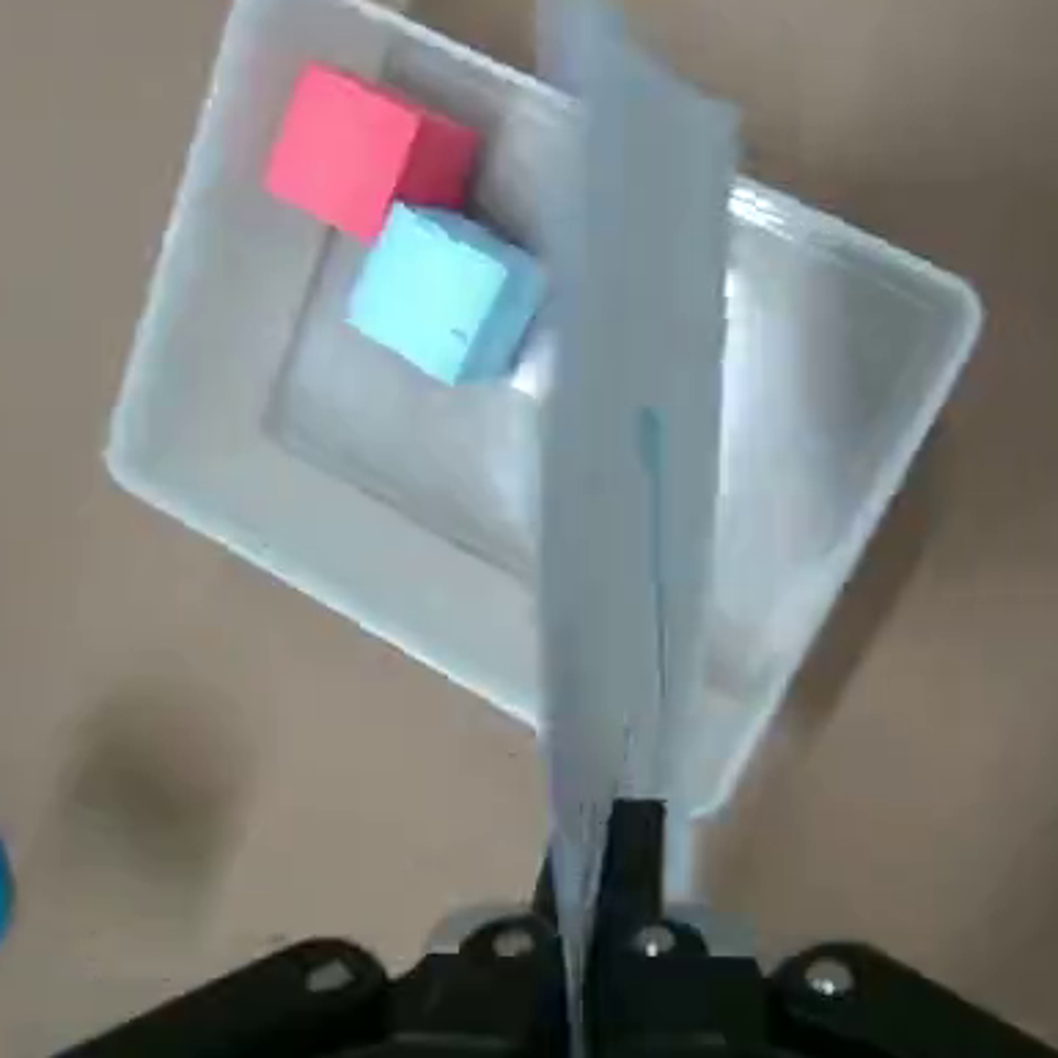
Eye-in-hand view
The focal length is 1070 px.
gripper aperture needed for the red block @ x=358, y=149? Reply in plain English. Looks like 8.7 centimetres.
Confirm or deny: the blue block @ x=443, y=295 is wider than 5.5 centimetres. yes
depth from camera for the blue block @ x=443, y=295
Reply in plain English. It's roughly 47.1 centimetres from the lens.
